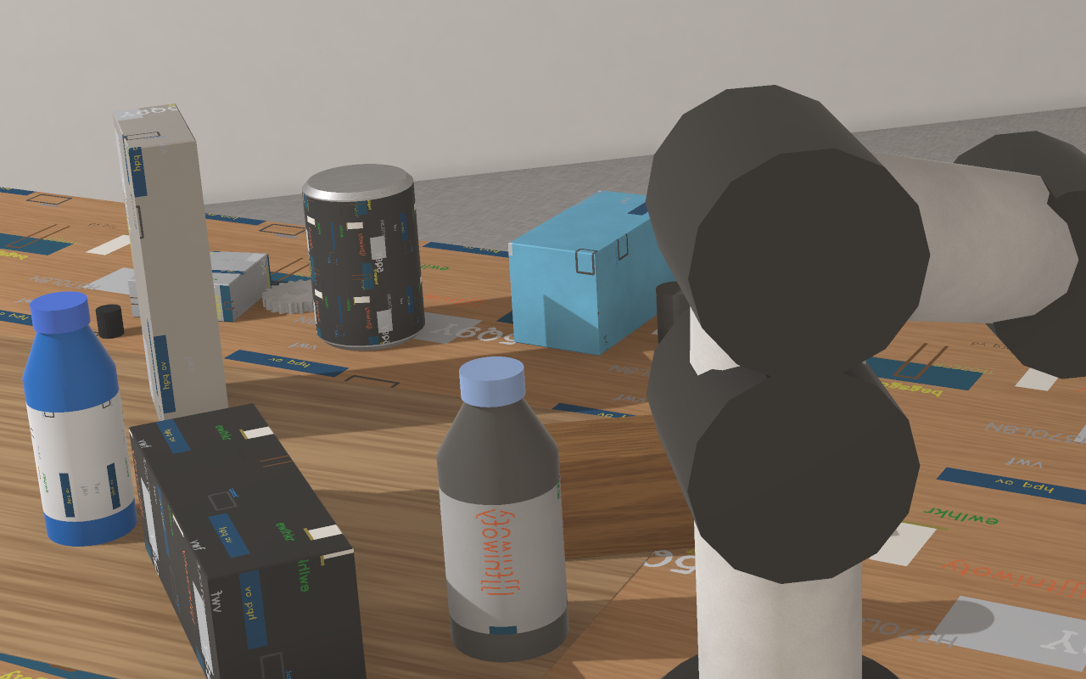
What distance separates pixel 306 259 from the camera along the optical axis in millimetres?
1539

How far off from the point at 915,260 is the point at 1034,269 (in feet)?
0.47

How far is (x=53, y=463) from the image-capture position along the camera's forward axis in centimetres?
108.3

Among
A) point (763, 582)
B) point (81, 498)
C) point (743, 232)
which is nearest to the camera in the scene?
point (743, 232)

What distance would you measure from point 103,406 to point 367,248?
28.7 centimetres

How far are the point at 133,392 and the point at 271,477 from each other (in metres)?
0.34

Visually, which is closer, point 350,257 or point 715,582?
point 715,582

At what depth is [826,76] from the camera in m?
4.65

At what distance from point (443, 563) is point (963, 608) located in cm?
26.6

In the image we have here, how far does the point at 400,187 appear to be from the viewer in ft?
4.35

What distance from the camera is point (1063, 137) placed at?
4.57 m

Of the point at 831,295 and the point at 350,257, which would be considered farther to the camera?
the point at 350,257

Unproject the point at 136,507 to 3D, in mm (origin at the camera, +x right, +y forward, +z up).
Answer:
(-229, 1142, -94)

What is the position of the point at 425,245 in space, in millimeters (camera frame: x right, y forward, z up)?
(-90, 1553, 72)

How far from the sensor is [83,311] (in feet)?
3.51

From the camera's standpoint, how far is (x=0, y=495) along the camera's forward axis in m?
1.17

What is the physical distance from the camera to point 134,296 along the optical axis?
56.37 inches

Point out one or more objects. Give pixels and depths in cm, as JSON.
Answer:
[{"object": "gear", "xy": [289, 297], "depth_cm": 143.6}, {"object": "cap", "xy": [109, 321], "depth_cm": 139.6}]
